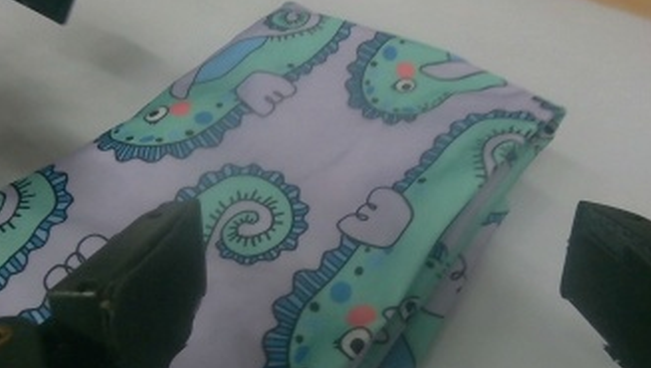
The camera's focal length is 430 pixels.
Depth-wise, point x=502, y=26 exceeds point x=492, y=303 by 9.7 cm.
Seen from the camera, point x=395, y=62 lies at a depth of 18.3 cm.
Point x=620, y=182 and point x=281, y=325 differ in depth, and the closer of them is point x=281, y=325.
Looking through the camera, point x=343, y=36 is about 19.2 cm away.
